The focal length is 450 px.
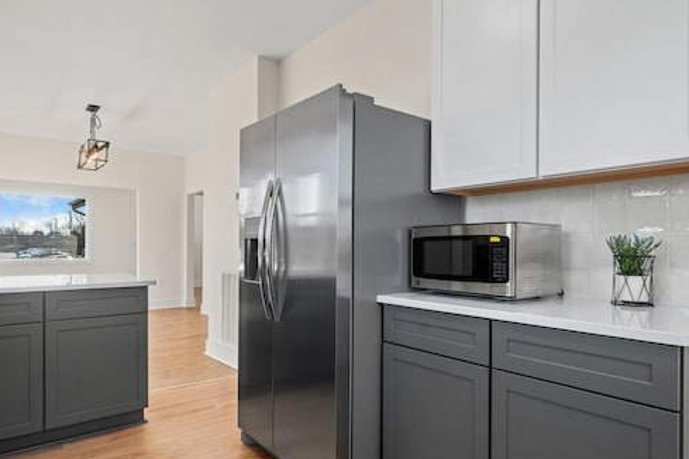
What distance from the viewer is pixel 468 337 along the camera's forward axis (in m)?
1.66

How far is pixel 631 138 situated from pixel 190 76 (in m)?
3.98

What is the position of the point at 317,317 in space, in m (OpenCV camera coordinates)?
(-0.12, 0.39, 2.01)

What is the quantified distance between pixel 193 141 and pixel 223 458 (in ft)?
18.7

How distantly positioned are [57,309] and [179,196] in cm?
604

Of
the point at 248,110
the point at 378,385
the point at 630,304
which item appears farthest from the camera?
the point at 248,110

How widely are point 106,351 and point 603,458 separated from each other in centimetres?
263

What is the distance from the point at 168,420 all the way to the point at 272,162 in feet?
6.16

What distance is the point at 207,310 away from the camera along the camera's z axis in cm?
479

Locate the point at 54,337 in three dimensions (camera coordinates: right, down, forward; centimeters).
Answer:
(-163, 61, 256)

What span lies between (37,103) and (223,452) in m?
4.76

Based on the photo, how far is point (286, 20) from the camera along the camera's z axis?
3.38m

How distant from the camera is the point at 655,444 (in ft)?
3.85

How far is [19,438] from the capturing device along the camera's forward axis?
2485 millimetres

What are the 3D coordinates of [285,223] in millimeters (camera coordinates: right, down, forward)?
(-288, -29, 2231)

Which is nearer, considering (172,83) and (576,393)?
(576,393)

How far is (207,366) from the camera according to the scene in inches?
169

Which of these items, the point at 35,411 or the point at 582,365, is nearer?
the point at 582,365

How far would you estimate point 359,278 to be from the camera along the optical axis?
1980 mm

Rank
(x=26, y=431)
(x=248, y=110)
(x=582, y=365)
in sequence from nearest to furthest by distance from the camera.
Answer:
(x=582, y=365)
(x=26, y=431)
(x=248, y=110)

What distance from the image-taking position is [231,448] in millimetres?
2539

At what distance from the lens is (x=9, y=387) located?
7.94 feet

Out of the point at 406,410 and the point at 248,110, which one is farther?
the point at 248,110
